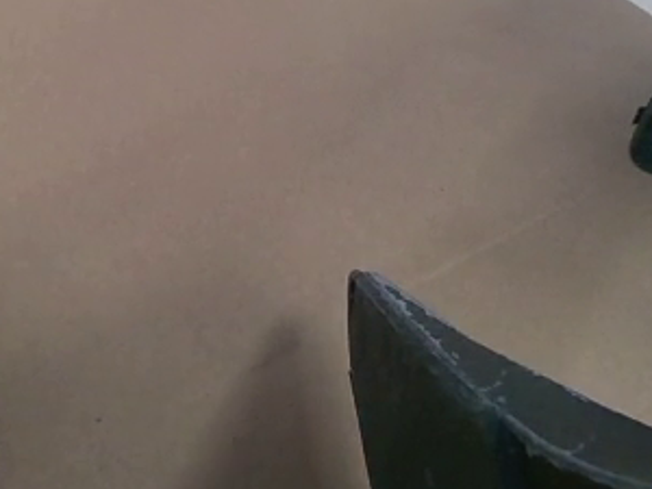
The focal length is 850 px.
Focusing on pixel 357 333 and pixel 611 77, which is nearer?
pixel 357 333

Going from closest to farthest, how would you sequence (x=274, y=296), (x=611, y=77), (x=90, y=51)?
(x=274, y=296), (x=90, y=51), (x=611, y=77)

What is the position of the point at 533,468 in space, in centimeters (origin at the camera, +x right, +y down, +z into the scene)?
(1.7, 1.8, 7.6)

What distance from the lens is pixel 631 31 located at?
28.1 centimetres

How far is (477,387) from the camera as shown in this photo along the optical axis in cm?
9.7

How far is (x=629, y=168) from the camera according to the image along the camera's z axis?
231 mm

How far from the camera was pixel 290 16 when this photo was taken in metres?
0.226

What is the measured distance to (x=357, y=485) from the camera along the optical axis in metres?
0.152

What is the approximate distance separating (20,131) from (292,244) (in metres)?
0.064

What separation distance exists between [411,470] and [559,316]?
0.290ft

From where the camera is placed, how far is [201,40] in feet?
0.688

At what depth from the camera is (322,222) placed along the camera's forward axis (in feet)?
0.613

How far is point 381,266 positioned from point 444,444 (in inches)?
3.47

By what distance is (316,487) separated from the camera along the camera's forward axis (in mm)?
150

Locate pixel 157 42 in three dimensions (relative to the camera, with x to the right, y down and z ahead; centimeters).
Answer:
(-4.2, -5.0, 20.4)

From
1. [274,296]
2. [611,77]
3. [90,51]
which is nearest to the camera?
[274,296]

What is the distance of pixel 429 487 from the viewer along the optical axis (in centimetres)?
10.4

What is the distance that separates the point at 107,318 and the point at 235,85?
0.238 ft

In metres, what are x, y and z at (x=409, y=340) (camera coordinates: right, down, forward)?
(0.010, 0.012, 0.113)

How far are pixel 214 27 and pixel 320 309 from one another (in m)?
0.085

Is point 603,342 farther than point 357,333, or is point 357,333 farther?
point 603,342

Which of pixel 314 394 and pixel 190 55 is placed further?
pixel 190 55

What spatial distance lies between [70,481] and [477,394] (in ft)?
0.243
